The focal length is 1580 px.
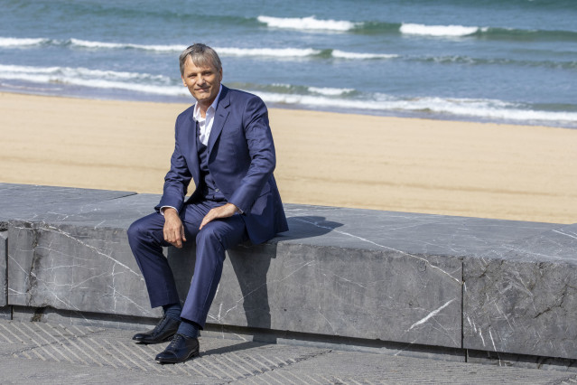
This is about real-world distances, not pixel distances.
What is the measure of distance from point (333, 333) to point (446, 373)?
24.7 inches

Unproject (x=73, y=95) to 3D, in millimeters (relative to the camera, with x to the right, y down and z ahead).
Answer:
(-3517, -1589, 25937)

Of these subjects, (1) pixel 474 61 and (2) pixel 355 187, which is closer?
(2) pixel 355 187

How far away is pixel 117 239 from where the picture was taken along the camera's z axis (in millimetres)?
7308

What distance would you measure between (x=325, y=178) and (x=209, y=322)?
844cm

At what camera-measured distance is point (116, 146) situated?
703 inches

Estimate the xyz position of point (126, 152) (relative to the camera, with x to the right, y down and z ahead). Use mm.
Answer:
(-1775, -441, 17407)

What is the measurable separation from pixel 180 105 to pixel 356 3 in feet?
95.2

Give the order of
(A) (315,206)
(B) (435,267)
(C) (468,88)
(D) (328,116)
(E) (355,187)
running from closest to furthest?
(B) (435,267)
(A) (315,206)
(E) (355,187)
(D) (328,116)
(C) (468,88)

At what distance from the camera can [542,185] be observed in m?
15.5

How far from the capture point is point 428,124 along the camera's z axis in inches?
810

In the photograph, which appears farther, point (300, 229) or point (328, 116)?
point (328, 116)

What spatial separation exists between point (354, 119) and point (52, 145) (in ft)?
16.0

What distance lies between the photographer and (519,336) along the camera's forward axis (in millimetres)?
6494

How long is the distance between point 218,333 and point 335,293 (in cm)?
76

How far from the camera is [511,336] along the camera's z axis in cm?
652

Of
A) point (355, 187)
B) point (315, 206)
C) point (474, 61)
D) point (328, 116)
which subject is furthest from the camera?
point (474, 61)

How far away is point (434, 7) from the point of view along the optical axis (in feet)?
163

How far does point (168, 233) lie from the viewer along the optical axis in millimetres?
6969

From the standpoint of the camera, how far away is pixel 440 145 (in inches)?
719

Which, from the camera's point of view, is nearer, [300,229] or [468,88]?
[300,229]

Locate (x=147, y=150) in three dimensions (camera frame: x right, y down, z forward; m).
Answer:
(-1.56, -0.46, 17.51)

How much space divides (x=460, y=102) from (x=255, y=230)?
18.2m
